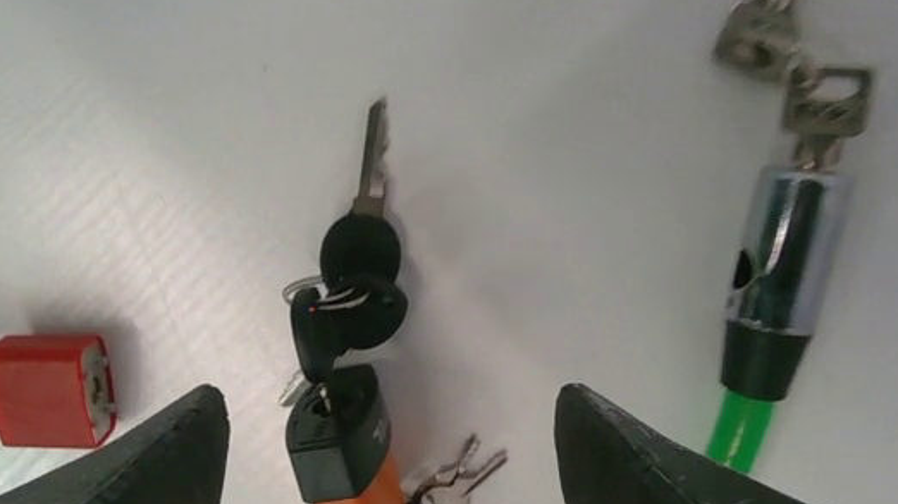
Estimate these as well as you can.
Input: The silver key blade at (367, 203): nearer than 40 millimetres to the end effector's fingertips?
Output: no
